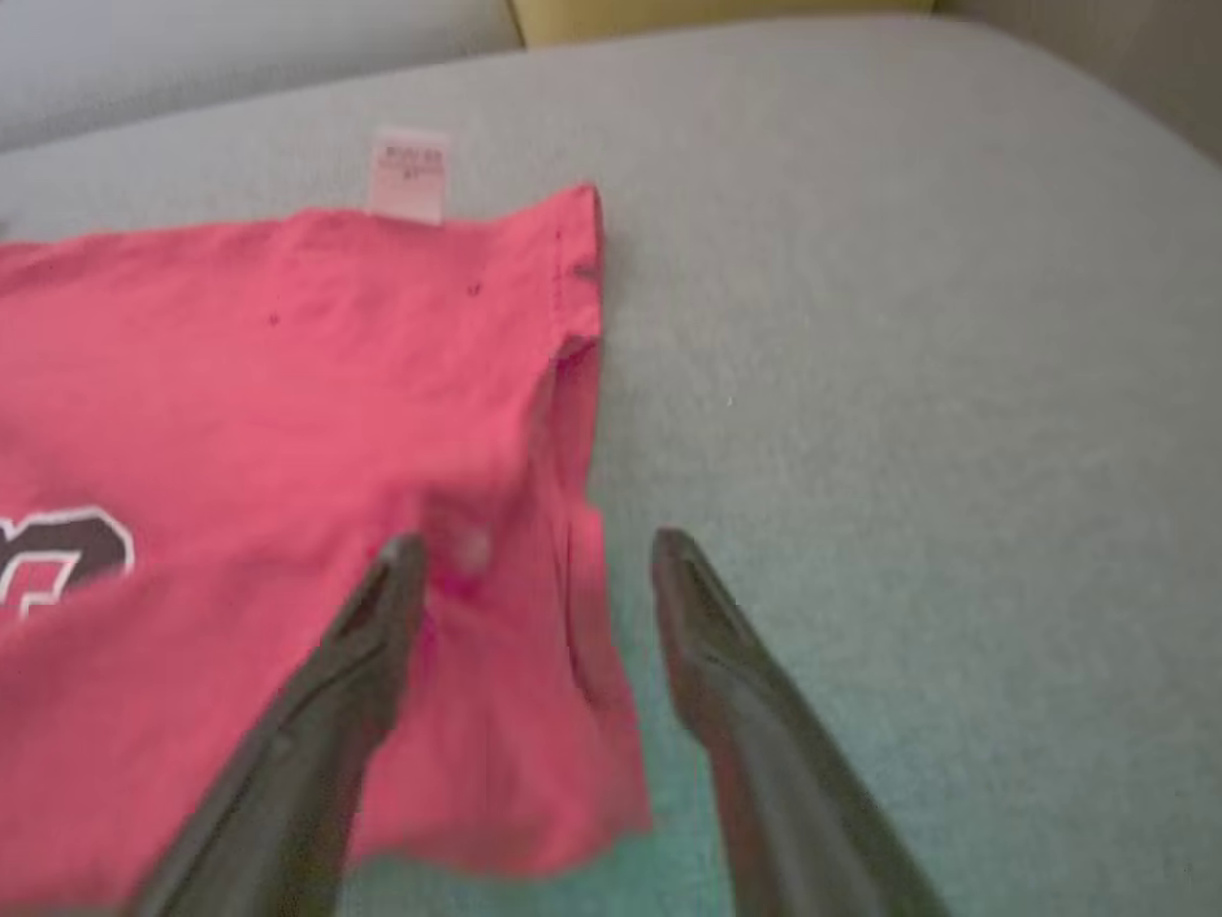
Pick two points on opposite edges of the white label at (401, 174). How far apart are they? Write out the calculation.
Physical size ≈ 2.6 cm
Edges: (369, 171), (447, 179)
Apparent size = √((447 − 369)² + (179 − 171)²) = 78 px
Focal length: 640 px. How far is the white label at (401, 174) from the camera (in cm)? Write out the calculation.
Distance = focal length × physical size / apparent size = 640 × 2.6 / 78 = 21.3 cm
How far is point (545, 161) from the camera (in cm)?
26.8
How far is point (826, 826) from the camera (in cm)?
6.3
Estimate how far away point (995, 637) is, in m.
0.150
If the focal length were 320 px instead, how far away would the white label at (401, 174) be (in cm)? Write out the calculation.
Distance = focal length × physical size / apparent size = 320 × 2.6 / 78 = 10.7 cm
